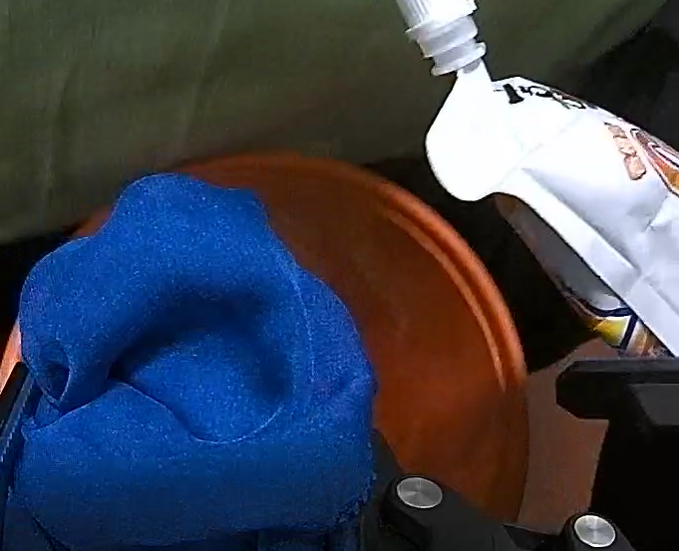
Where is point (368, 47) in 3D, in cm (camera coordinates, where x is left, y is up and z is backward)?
(-1.2, 7.5, -19.7)

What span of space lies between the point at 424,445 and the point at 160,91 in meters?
0.216

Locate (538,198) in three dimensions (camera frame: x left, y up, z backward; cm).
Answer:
(-3.5, 1.2, -10.2)

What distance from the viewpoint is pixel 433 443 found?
30.0 cm

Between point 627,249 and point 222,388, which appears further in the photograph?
point 627,249

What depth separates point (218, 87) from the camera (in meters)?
0.183

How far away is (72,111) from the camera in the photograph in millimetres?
159

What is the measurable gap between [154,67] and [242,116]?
0.163ft

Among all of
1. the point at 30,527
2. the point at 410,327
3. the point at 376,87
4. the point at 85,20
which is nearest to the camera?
the point at 30,527

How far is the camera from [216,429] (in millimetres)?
77

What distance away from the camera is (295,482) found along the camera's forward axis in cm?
7.4

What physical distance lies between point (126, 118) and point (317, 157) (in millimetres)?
82

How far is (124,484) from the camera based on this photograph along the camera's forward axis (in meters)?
0.068

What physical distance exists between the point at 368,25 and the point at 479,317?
138mm

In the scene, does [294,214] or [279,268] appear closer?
[279,268]

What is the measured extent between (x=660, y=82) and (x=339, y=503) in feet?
0.824

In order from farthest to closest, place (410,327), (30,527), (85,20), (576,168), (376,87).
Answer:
(410,327) > (376,87) > (85,20) > (576,168) > (30,527)

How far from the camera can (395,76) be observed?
222 millimetres

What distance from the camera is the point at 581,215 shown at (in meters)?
0.105

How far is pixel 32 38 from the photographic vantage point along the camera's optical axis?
12.5 cm

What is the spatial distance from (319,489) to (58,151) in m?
0.146

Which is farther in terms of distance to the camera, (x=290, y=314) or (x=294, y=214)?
(x=294, y=214)

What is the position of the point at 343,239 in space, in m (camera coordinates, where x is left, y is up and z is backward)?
(-0.002, 0.015, -0.264)
